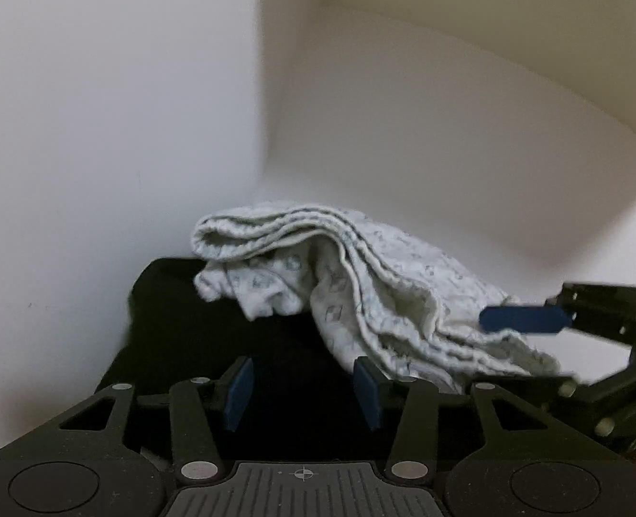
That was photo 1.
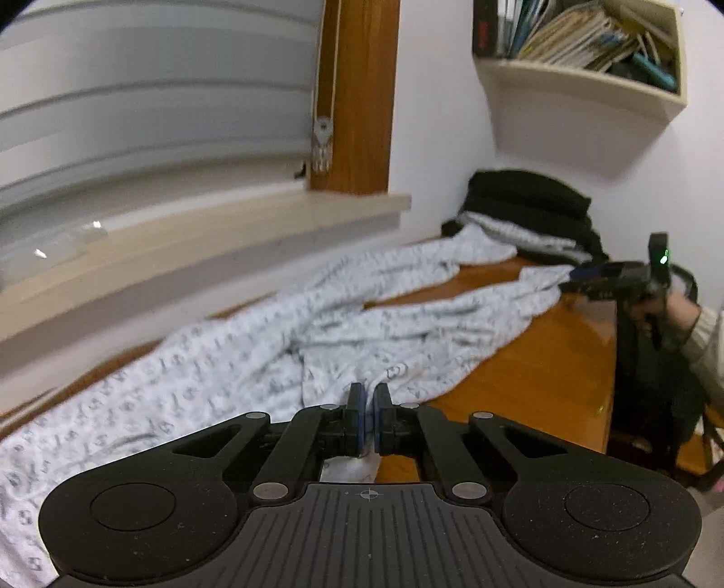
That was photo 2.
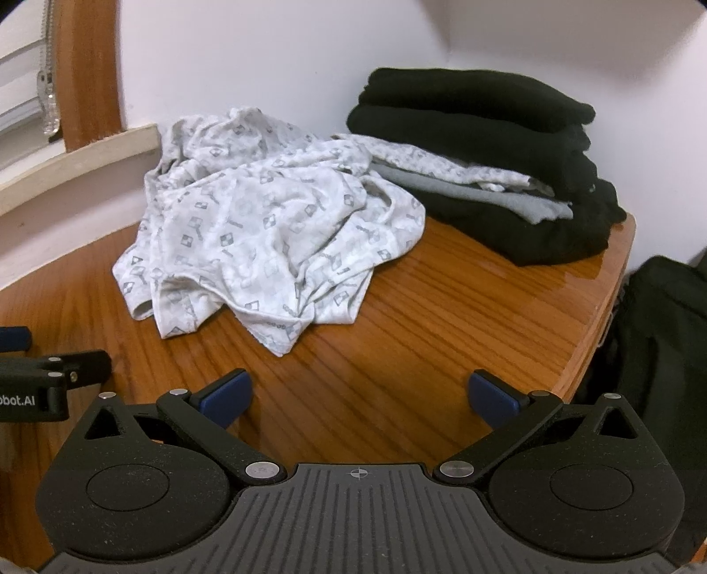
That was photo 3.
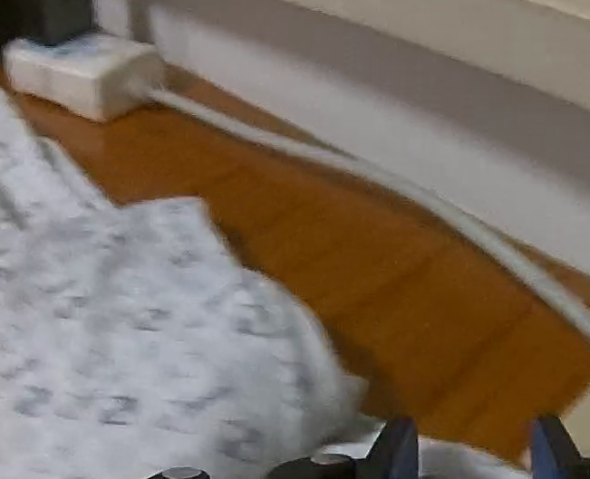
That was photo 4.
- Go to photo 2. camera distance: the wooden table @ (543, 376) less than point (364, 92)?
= Yep.
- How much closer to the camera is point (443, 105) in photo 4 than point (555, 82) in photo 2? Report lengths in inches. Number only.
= 14.1
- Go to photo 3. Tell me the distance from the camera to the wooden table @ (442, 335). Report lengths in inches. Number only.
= 7.0
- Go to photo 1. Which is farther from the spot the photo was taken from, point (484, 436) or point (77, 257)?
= point (77, 257)
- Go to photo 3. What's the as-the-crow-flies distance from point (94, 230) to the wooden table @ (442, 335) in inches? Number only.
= 15.0
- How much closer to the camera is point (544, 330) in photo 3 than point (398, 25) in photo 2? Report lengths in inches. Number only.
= 8.8
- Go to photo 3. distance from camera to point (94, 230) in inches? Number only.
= 11.1
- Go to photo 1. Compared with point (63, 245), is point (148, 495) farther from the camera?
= Nope.
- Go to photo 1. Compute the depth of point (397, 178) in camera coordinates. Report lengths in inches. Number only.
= 14.7
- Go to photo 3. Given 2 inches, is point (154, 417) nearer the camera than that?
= Nope.
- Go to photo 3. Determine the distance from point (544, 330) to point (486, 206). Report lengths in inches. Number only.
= 5.6
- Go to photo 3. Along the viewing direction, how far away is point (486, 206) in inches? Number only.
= 10.8
